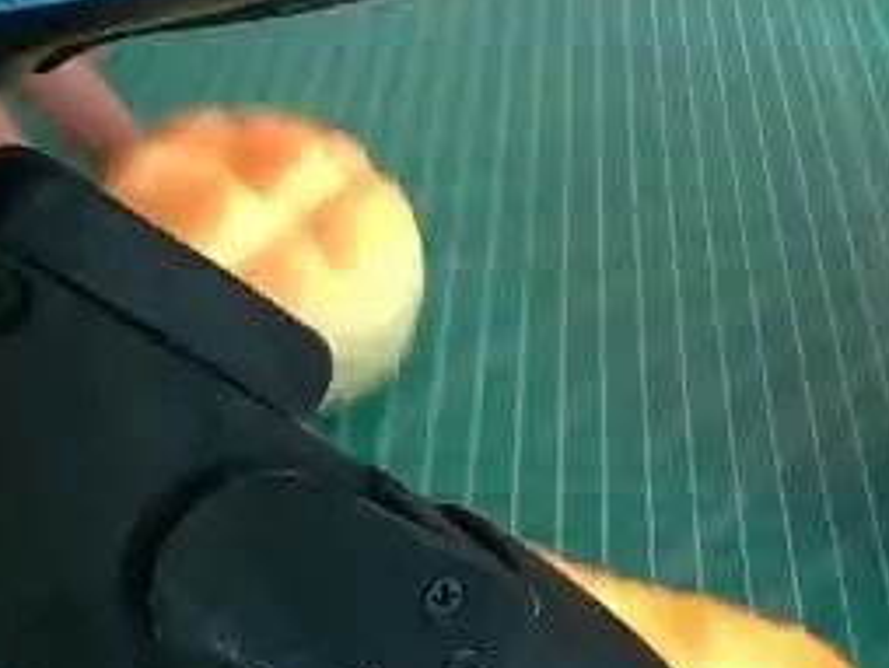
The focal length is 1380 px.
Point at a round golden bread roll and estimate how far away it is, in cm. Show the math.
Location: (274, 194)
Edges: (182, 117), (410, 340)
Size in pixels = √((410 − 182)² + (340 − 117)²) = 319 px
True size ≈ 7.4 cm
Distance from the camera = focal length × true size ÷ size in pixels = 1380 × 7.4 ÷ 319 = 32.0 cm
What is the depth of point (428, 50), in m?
0.44
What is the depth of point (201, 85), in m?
0.41
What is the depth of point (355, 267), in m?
0.30
